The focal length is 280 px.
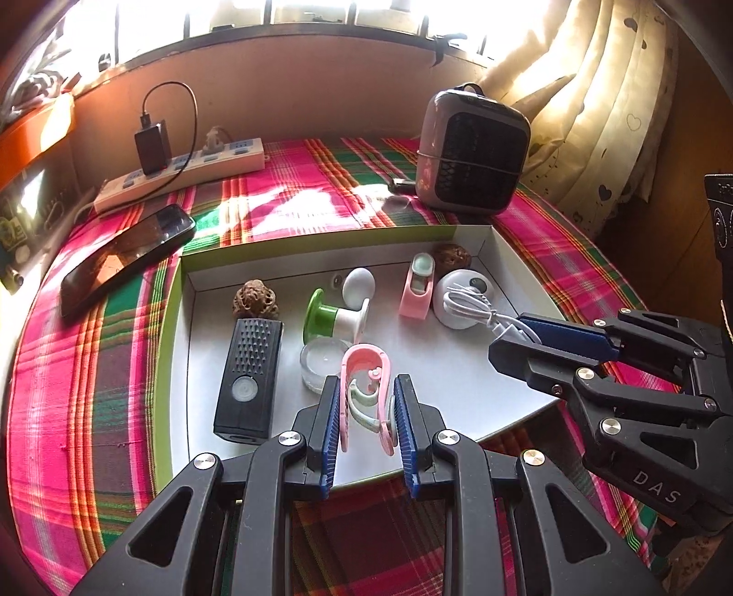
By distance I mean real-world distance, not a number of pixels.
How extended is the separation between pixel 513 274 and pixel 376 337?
0.120m

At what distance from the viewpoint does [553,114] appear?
0.406 m

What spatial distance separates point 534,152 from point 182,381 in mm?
715

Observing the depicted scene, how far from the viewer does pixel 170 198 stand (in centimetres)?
26.5

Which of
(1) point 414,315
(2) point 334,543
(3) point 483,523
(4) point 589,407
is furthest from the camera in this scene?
(1) point 414,315

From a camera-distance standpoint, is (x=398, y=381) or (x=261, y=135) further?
(x=261, y=135)

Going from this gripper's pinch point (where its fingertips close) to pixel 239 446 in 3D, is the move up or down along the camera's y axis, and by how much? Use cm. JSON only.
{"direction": "down", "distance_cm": 3.4}

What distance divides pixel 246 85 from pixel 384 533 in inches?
22.15

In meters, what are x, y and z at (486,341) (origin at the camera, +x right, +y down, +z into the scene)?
(0.083, 0.020, 0.183)

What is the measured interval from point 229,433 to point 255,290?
0.079 meters

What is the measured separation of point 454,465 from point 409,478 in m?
0.014

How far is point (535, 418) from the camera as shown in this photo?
151mm

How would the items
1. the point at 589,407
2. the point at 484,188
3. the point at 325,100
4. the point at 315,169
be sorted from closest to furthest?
the point at 589,407
the point at 484,188
the point at 315,169
the point at 325,100

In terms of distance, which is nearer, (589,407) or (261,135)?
(589,407)

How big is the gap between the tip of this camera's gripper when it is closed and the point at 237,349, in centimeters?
6.7

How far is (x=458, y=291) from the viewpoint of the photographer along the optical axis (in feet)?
0.459

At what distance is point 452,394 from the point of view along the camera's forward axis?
15.6cm

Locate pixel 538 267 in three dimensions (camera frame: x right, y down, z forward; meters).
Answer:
(0.179, -0.047, 0.252)

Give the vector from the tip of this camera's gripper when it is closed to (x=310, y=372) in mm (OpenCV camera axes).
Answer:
(-28, -5, 6)

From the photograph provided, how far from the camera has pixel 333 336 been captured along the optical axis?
15.0 centimetres

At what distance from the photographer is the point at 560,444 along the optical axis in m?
0.139

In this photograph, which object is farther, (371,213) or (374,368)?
(371,213)

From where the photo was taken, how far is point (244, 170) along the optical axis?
30.1 cm

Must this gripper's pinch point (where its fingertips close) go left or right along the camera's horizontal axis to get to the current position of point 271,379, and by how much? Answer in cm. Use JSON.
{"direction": "left", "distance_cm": 4.5}

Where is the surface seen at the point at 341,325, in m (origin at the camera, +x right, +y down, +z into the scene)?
(-0.013, 0.007, 0.148)

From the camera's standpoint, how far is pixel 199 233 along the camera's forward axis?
221mm

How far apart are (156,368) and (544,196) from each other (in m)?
0.788
